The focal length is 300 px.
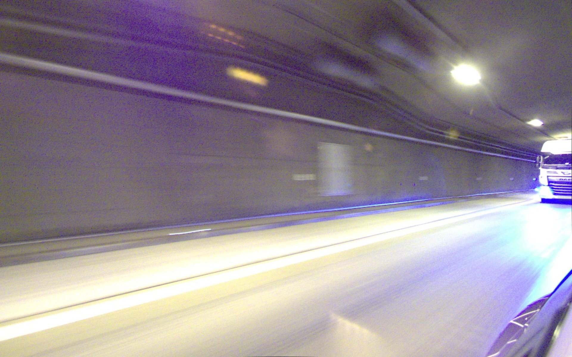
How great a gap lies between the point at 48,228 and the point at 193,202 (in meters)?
3.14

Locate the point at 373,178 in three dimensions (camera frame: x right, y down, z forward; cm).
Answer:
(431, 16, 1399)

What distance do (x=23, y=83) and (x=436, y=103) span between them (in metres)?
15.6

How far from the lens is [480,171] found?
78.9ft

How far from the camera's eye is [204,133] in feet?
27.4

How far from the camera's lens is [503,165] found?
28.3 m

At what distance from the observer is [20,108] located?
5.78 metres

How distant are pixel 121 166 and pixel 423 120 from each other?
1661cm

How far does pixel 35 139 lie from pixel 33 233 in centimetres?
179

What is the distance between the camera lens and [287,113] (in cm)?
1005

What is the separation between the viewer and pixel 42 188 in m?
5.96

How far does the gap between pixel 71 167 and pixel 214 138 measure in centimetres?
352

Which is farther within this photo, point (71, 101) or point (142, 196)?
point (142, 196)

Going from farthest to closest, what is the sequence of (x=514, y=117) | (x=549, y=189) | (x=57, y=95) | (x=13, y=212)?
(x=549, y=189)
(x=514, y=117)
(x=57, y=95)
(x=13, y=212)

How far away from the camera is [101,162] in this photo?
6661 mm

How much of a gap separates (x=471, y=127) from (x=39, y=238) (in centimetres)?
2342

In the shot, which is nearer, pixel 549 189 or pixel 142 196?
pixel 142 196

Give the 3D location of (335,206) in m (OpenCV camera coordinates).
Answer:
(2.15, 1.23, 12.06)

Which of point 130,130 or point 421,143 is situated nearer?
point 130,130

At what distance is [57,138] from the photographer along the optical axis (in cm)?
615

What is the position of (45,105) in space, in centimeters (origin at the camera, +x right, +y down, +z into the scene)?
(-483, -137, 603)

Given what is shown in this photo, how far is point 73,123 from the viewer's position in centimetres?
634

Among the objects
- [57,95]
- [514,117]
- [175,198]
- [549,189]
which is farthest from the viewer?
[549,189]
